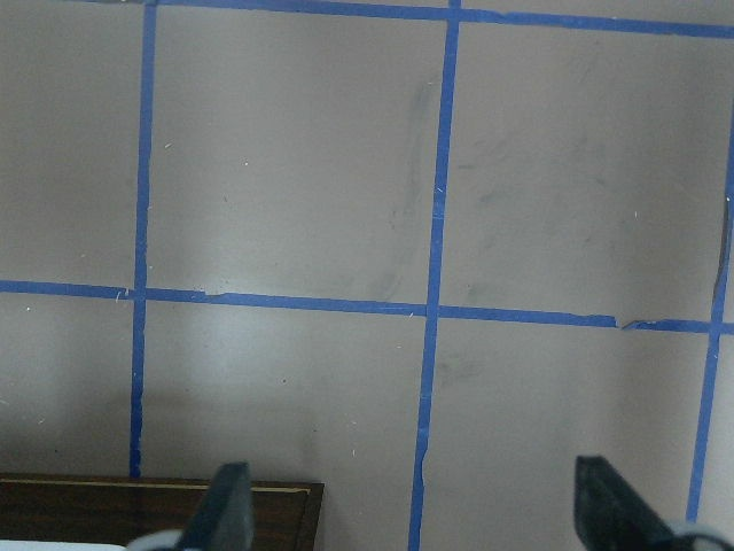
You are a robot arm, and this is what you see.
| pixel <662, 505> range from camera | 45.8cm |
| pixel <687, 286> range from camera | 44.2cm |
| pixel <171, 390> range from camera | 45.2cm |
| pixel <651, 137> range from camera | 43.1cm |
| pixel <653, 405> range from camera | 45.1cm |
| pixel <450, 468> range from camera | 45.6cm |
